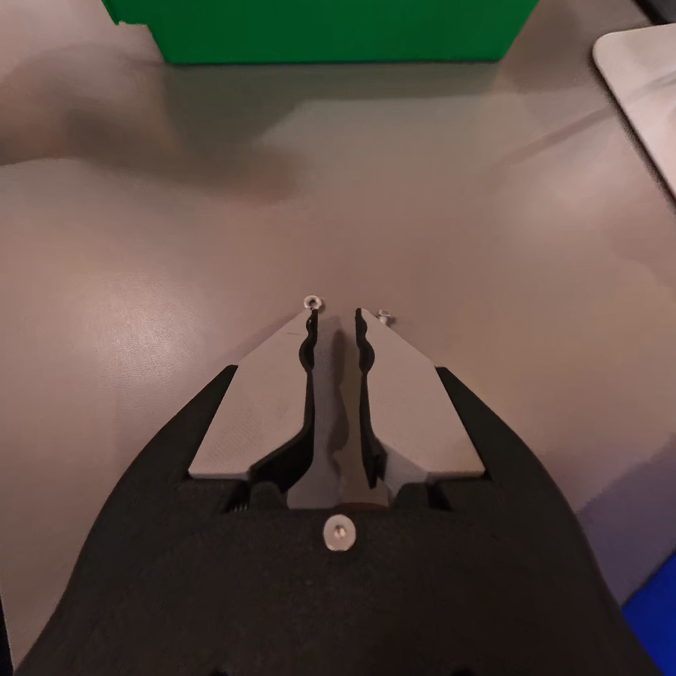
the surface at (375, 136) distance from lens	21.1 centimetres
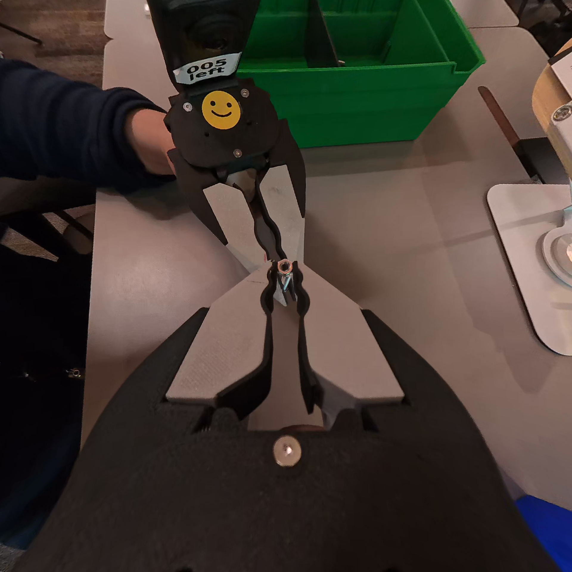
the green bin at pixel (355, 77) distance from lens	24.3 centimetres
